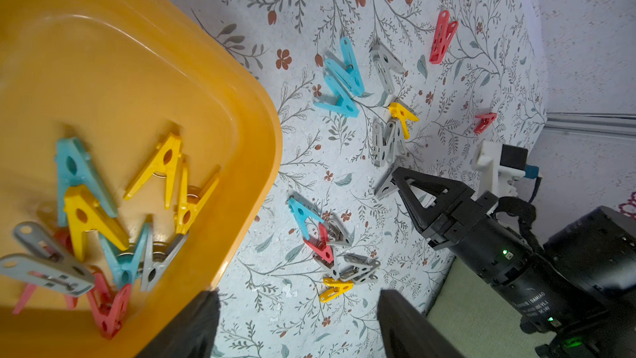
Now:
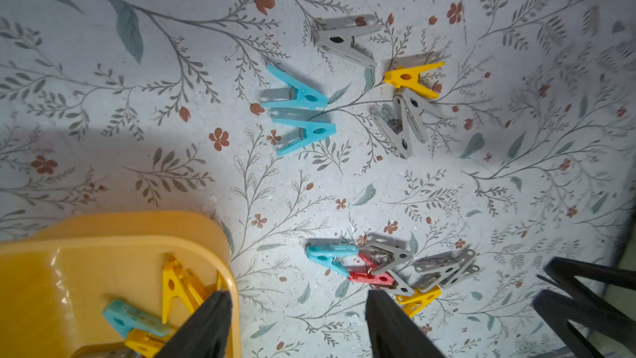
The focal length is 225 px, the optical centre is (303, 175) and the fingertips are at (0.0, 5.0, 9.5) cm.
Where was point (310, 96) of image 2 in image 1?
[356, 79]
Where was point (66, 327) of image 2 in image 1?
out of view
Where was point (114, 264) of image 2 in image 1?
[107, 97]
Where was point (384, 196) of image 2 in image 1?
[353, 188]
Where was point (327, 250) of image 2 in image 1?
[304, 208]
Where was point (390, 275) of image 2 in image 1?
[332, 254]
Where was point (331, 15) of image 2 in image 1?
[384, 43]
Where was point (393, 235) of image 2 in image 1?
[344, 223]
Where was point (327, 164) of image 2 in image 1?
[335, 138]
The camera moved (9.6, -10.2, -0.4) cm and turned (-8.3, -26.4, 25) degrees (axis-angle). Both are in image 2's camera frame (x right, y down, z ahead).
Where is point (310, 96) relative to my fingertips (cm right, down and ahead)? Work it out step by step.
In image 1: (356, 79)
Lens distortion: small
Corrected for the turn = (356, 79) rotated by (8.3, 26.4, -25) degrees = (421, -32)
Parallax in y = -32 - 96 = -128 px
Pixels from centre = -32 - 175 = -207 px
Depth = (focal length * move down - pixels from centre * move ahead) / parallax = (225 * (-10.2) - (-207) * (-0.4)) / (-128) = (-2295 - 82.8) / (-128) = -2377.8 / (-128) = 18.6 cm
Right of the camera ~ 0.5 cm
Down from the camera ~ -6.2 cm
Offset = (right, down, depth) - fingertips = (0.5, -6.2, 18.6) - (0.0, 5.0, 9.5) = (0.5, -11.2, 9.1) cm
Between the fingers? no
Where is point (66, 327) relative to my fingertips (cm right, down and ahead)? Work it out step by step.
In image 1: out of view, so can't triangulate
Depth ~ 19.6 cm
Right of the camera ~ -20.8 cm
Down from the camera ~ 12.6 cm
Offset = (right, down, depth) - fingertips = (-20.8, 12.6, 19.6) - (0.0, 5.0, 9.5) = (-20.8, 7.6, 10.1) cm
Between the fingers? no
